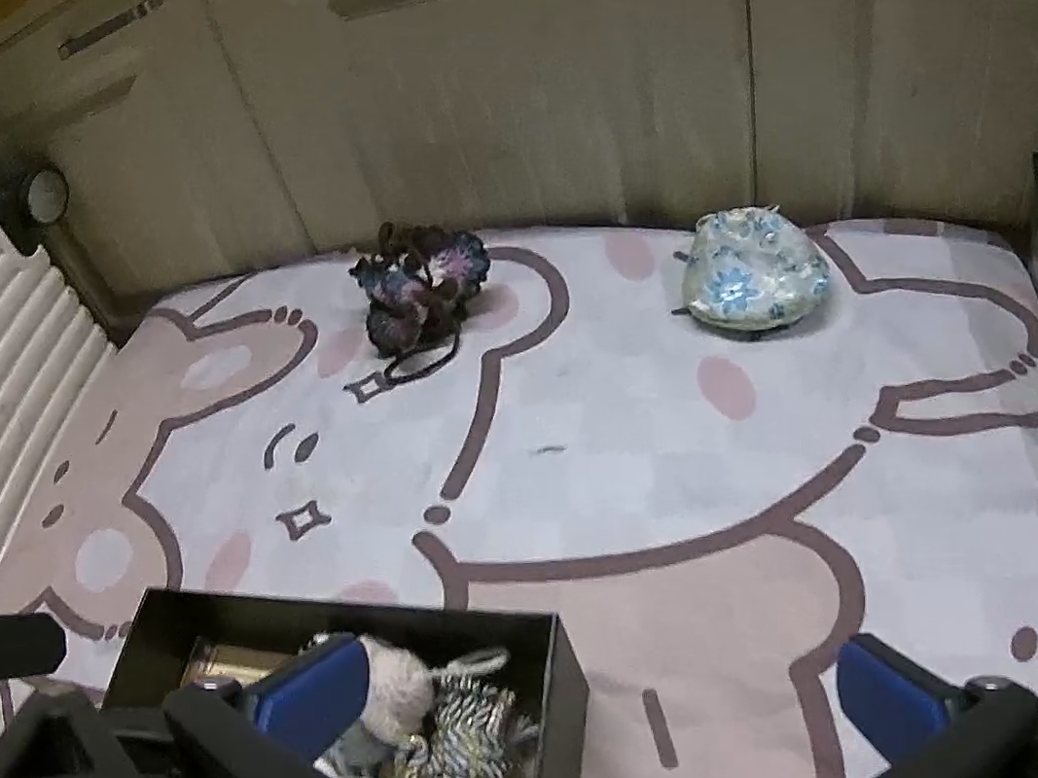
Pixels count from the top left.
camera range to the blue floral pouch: 406 millimetres
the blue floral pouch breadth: 87 millimetres
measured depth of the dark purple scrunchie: 421 millimetres
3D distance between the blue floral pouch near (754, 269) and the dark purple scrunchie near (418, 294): 200 millimetres
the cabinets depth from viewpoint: 381 millimetres
